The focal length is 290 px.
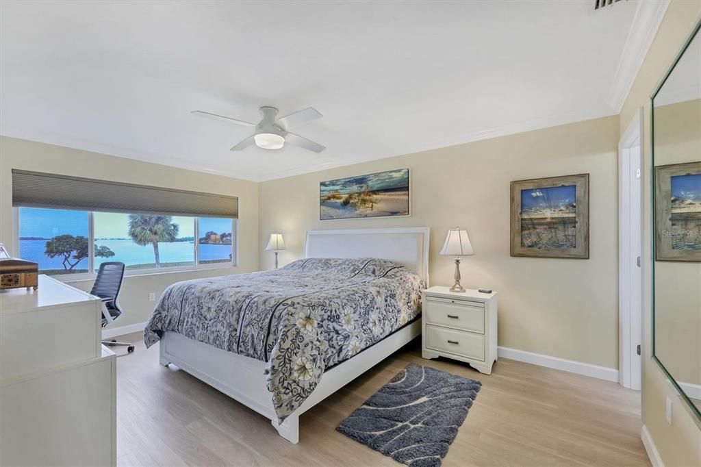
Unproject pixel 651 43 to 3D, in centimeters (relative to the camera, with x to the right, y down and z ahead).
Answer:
(171, -108, 167)

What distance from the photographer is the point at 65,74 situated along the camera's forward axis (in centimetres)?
210

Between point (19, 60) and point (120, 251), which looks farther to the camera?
point (120, 251)

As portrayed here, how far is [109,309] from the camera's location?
3.07m

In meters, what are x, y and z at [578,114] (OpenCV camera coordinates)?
(2.10, -1.09, 2.70)

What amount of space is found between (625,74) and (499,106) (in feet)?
2.70

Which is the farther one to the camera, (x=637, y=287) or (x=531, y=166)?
(x=531, y=166)

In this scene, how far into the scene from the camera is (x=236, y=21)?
5.31 ft

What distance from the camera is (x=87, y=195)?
3.58m

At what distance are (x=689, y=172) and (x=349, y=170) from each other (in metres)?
3.46

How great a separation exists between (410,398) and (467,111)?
8.32 ft

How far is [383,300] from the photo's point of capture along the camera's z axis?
2.67 meters

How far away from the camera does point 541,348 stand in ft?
9.46

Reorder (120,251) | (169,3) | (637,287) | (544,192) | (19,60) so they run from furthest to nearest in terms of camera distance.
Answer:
(120,251) > (544,192) > (637,287) > (19,60) > (169,3)

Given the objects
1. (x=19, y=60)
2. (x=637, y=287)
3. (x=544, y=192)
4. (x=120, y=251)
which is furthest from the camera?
(x=120, y=251)

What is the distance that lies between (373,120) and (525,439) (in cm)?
279

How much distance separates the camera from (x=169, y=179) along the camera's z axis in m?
4.29

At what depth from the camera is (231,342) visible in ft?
6.91

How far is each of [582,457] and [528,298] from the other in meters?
1.49

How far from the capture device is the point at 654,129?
60.4 inches

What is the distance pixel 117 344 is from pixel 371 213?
325 centimetres

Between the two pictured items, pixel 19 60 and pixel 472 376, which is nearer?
pixel 19 60

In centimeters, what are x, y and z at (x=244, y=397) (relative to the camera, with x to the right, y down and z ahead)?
(-76, 117, 210)
